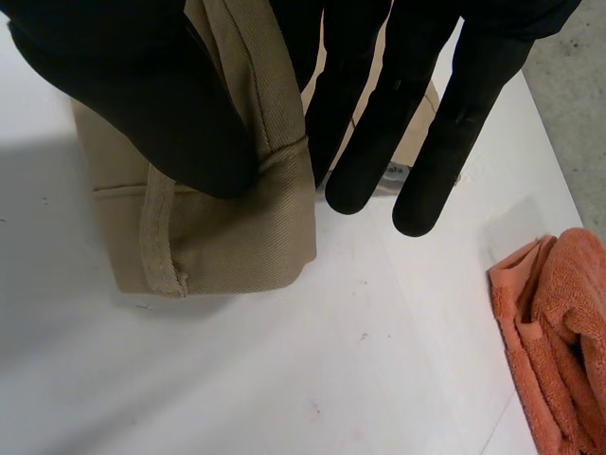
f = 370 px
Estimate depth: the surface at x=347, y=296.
23.6 centimeters.
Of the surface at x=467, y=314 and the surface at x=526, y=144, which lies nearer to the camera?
The surface at x=467, y=314.
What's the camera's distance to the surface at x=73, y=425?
13.7 centimeters.
